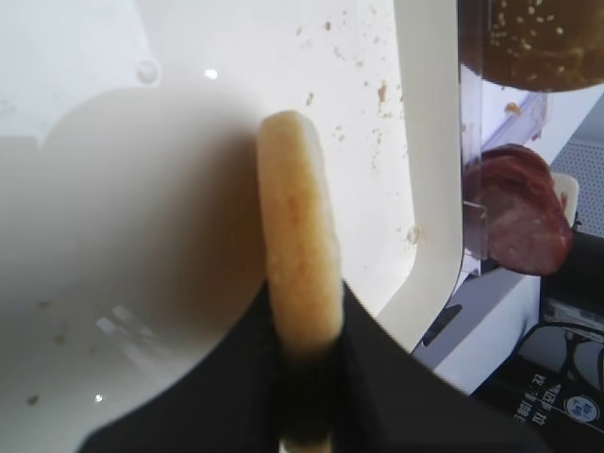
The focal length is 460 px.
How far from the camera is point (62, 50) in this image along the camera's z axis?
0.104m

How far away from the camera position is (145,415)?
0.199 ft

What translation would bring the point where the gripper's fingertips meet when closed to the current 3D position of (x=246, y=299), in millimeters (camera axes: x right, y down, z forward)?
(-22, 7, 49)

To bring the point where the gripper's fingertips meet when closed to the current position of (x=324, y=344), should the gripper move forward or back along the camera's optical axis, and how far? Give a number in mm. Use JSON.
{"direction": "back", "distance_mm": 32}

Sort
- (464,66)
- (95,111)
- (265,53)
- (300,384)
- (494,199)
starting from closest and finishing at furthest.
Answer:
(300,384), (95,111), (265,53), (464,66), (494,199)

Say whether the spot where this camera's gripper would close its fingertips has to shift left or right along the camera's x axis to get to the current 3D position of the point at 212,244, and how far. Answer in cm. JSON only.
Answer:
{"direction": "left", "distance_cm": 3.1}

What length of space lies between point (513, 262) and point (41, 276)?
234mm

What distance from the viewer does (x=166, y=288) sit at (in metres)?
0.142

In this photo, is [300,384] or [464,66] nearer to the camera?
[300,384]

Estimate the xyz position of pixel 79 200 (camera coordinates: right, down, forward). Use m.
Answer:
(-0.055, -0.001, 0.115)

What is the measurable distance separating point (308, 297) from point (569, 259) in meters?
0.402

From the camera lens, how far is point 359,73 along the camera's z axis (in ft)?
0.610

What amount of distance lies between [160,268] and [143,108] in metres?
0.047

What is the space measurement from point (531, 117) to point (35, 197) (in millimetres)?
342

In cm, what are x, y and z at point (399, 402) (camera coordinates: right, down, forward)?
(1.3, 2.7, 6.4)

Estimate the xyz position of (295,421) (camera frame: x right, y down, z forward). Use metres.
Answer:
(-0.001, 0.043, 0.092)

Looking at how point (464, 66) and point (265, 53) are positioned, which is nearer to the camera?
point (265, 53)

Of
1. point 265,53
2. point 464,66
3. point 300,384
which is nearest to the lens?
point 300,384

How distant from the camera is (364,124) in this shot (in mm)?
197

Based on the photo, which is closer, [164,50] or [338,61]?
[164,50]

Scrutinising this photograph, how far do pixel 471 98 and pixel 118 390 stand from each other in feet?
0.600

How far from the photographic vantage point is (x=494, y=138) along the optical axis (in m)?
0.313

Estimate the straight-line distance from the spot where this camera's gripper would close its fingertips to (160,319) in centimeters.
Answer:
5.1

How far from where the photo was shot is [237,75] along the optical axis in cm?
14.1

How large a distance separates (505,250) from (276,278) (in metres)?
0.206

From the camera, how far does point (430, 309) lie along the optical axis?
0.850 feet

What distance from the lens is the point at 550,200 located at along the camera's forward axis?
9.19 inches
